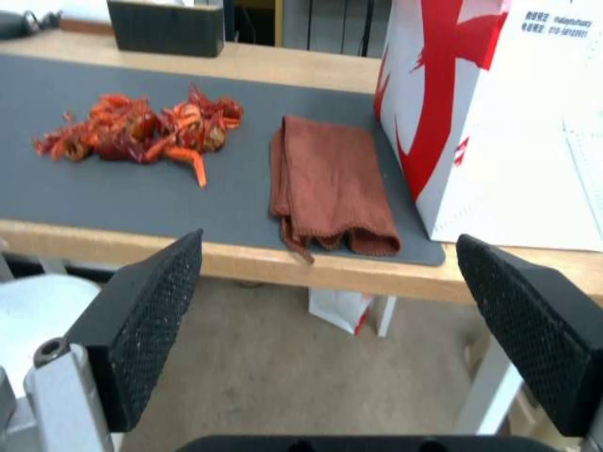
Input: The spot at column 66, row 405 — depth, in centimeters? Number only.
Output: 6.0
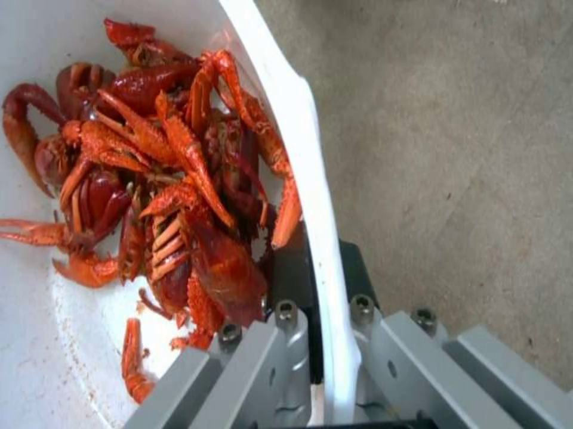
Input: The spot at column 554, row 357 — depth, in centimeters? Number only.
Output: 63.3
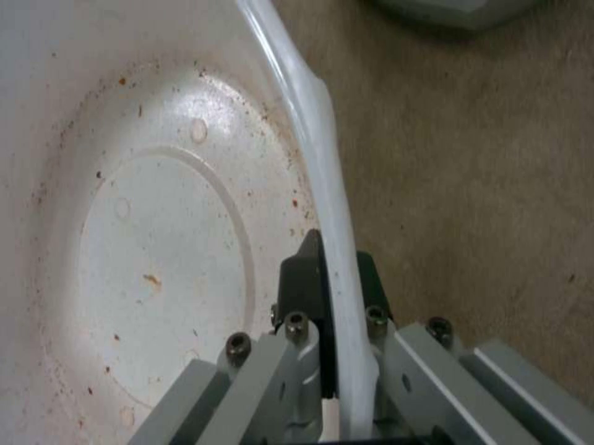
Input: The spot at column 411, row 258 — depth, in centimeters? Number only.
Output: 66.6
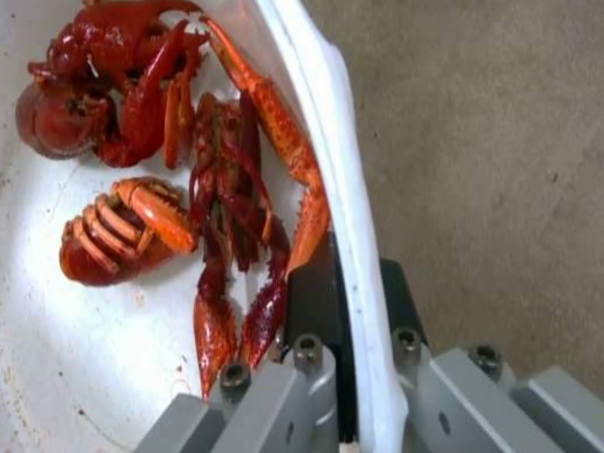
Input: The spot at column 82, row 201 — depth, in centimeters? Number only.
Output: 19.9
